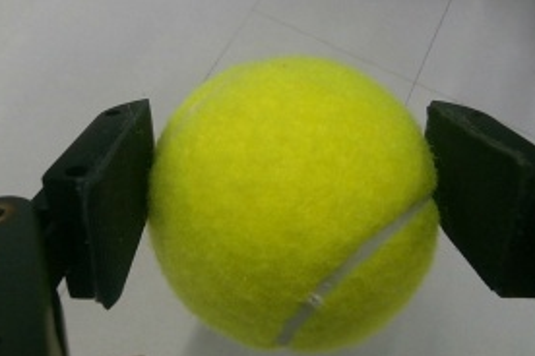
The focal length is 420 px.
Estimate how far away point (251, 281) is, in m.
0.067
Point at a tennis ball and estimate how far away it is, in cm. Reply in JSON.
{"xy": [293, 215], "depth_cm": 6.5}
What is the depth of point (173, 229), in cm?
7.4
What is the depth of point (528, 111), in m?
0.210
